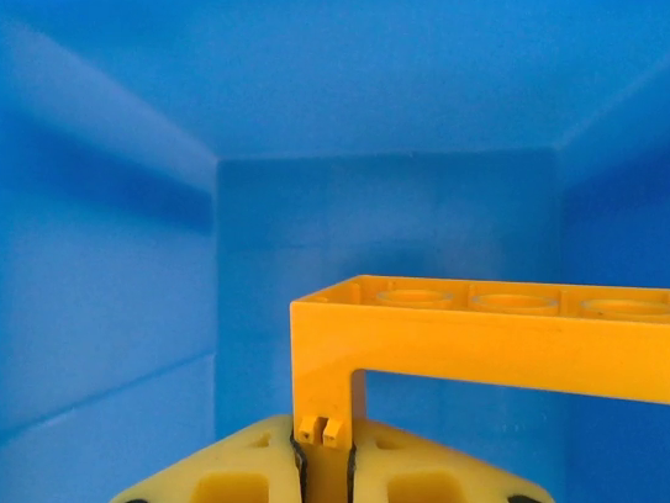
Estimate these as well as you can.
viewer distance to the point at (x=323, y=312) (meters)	0.072
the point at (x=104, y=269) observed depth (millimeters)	111
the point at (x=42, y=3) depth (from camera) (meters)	0.083
